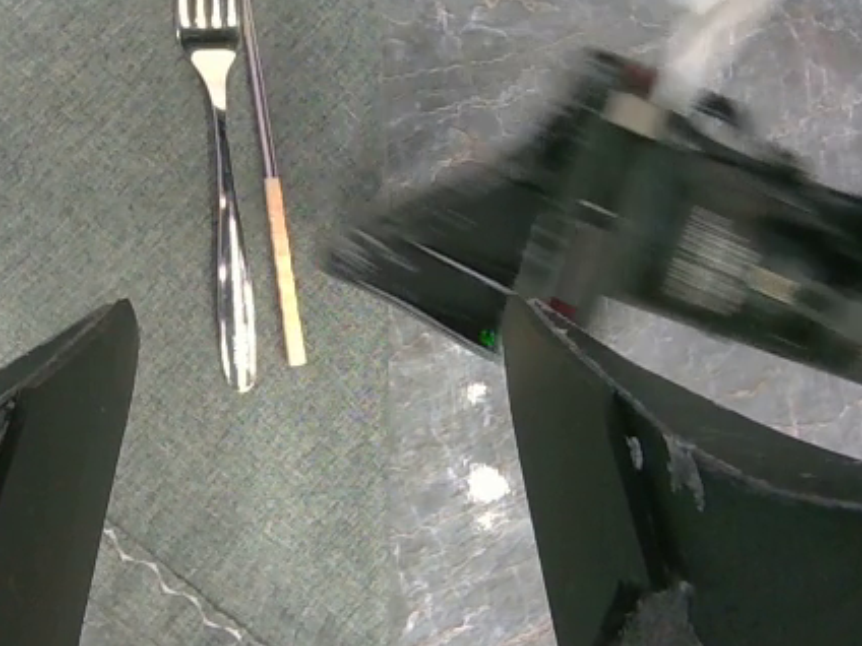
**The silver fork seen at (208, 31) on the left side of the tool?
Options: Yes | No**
Yes

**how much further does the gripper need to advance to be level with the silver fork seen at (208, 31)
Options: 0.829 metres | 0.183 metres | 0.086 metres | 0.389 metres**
0.183 metres

